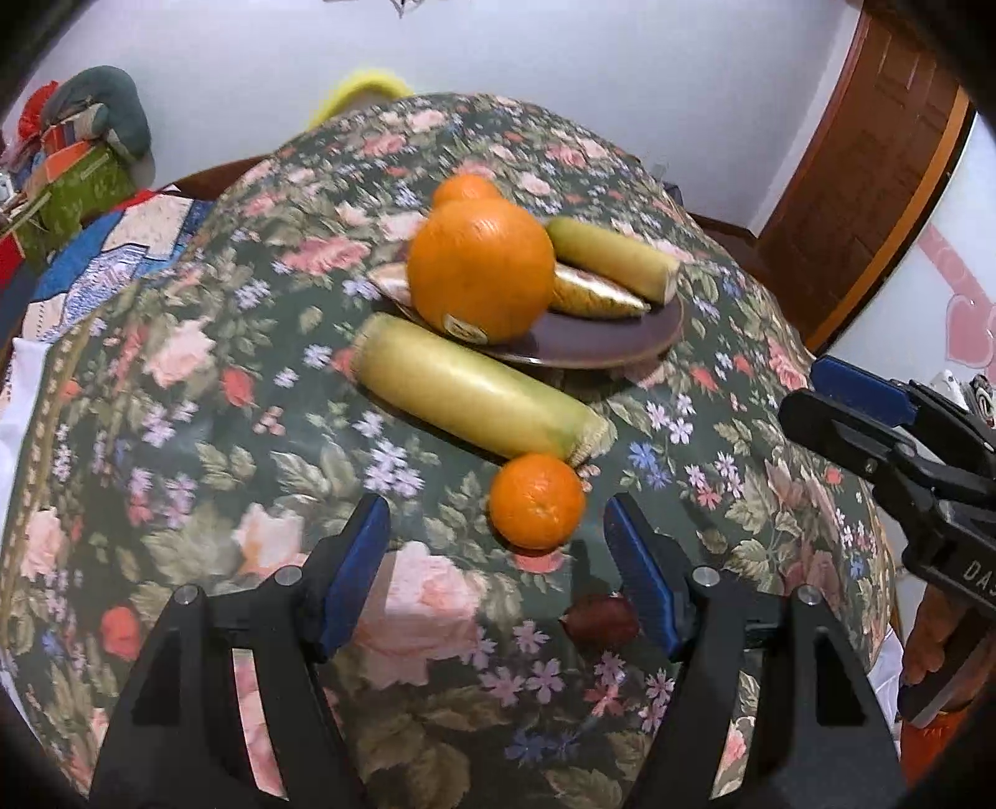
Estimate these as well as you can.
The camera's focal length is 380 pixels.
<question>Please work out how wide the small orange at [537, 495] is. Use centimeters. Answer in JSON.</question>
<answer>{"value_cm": 3.6}</answer>
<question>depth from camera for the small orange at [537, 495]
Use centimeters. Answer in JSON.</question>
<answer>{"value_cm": 13.3}</answer>
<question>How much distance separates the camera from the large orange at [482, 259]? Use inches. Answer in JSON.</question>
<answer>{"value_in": 5.5}</answer>
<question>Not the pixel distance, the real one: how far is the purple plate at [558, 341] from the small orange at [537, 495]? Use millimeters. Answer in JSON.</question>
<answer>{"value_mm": 103}</answer>
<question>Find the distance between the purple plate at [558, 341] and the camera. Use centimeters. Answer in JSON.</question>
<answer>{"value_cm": 20.9}</answer>
